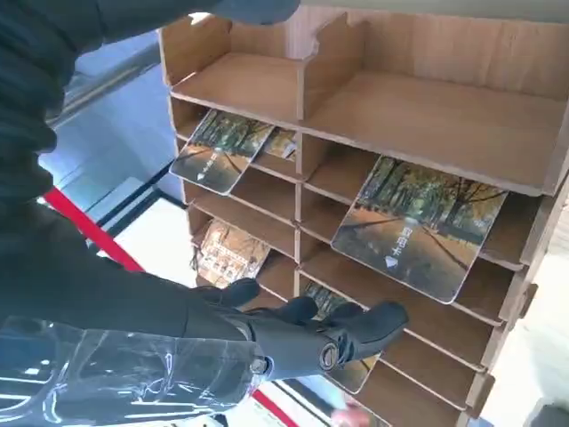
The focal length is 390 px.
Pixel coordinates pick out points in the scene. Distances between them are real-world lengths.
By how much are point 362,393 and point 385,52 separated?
132 mm

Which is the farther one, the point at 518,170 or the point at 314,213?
the point at 314,213

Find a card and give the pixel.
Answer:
(324,299)

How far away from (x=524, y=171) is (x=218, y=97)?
11.4 centimetres

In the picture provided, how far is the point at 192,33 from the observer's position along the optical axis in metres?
0.171

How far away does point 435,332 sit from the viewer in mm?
127

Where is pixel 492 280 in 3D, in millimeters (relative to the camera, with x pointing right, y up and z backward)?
(65, -21, -115)

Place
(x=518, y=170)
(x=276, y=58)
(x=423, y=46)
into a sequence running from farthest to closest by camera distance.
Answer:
(x=276, y=58)
(x=423, y=46)
(x=518, y=170)

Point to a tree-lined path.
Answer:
[417,222]

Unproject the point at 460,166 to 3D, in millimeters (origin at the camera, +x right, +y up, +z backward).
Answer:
(46, 12, -97)

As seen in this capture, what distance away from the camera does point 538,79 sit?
11.0cm

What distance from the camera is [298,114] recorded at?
5.10 inches

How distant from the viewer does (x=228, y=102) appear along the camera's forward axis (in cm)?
15.1

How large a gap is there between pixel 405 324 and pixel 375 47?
0.325 ft

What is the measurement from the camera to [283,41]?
0.550 feet

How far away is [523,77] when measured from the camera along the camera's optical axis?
113 mm

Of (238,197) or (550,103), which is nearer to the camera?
(550,103)

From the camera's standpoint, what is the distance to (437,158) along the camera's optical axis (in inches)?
3.98

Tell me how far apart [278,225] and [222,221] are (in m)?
0.041
